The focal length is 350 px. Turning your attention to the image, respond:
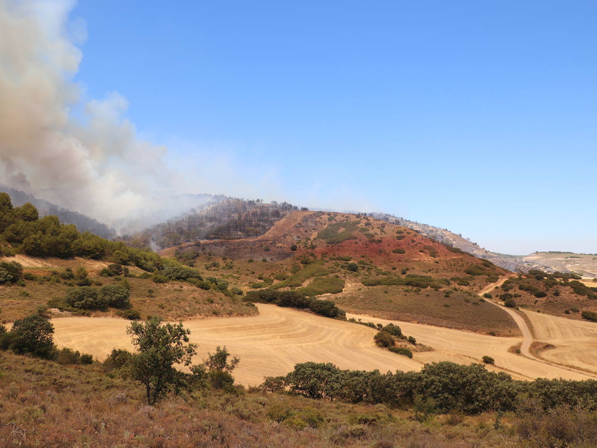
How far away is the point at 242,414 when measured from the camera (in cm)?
1542

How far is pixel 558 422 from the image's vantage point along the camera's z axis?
501 inches

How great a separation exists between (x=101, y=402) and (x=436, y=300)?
65643mm

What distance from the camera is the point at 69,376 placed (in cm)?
1959

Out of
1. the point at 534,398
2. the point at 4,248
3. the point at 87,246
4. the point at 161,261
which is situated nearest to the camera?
the point at 534,398

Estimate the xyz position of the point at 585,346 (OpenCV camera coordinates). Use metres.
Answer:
(39.59, 16.88, 47.22)

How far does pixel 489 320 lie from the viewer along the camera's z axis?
59396mm

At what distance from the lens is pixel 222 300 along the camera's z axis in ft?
173

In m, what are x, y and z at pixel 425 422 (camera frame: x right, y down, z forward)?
(6.64, 10.41, 18.06)

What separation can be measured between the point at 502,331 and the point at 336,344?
3212 centimetres

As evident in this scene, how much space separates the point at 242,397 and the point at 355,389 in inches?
318

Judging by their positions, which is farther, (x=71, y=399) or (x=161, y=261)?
(x=161, y=261)

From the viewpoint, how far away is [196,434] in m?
11.3

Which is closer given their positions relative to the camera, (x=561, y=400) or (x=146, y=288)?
(x=561, y=400)

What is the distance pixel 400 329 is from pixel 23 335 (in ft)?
152

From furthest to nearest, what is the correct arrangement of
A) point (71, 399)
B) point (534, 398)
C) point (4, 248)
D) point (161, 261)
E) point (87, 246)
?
point (161, 261)
point (87, 246)
point (4, 248)
point (534, 398)
point (71, 399)

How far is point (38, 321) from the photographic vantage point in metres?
24.2

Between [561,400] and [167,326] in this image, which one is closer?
[167,326]

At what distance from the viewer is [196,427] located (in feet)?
39.6

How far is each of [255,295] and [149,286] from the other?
2203 cm

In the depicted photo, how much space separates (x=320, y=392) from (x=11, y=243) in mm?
56743

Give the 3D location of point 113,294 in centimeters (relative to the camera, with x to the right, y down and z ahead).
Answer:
(-2227, 848, 4238)

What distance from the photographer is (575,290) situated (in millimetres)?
72206
